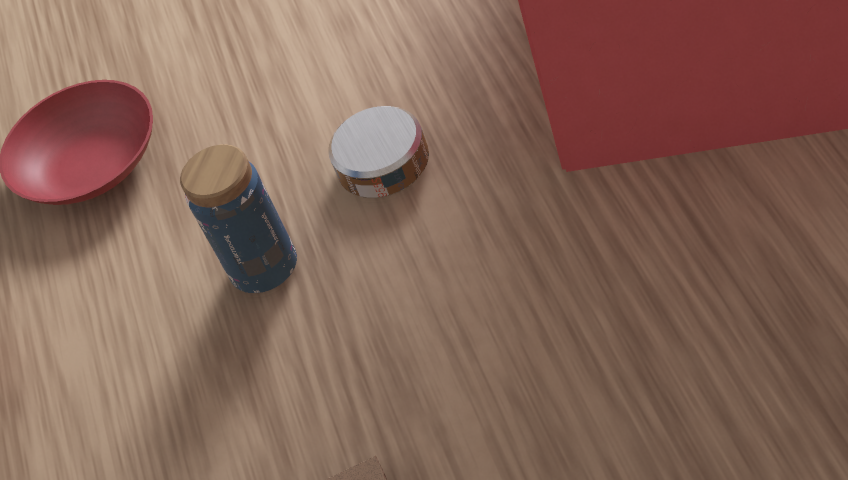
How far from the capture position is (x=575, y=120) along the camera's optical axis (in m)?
1.236

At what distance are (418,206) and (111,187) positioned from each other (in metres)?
0.292

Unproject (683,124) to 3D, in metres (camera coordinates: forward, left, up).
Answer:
(1.237, -0.214, 0.095)

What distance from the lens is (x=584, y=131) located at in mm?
1245

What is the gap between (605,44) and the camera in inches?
46.05

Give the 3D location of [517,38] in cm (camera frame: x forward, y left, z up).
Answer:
(140.3, -8.7, 18.8)

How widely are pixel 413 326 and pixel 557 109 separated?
0.697 feet

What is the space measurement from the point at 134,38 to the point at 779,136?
67.3 cm

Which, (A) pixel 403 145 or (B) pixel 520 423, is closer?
(B) pixel 520 423

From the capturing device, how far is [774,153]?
1.241m

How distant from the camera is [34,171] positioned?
1434mm

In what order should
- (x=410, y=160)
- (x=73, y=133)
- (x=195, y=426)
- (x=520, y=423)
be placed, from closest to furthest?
(x=520, y=423), (x=195, y=426), (x=410, y=160), (x=73, y=133)

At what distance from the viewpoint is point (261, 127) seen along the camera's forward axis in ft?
4.633

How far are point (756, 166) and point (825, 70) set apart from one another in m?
0.099

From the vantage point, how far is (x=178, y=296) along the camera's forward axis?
4.274 ft

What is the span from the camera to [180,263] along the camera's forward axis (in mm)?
1327

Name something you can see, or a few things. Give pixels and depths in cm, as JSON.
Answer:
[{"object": "jar", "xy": [238, 218], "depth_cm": 120.4}, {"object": "bowl", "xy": [77, 142], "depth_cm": 145.6}]

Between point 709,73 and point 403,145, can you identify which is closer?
point 709,73
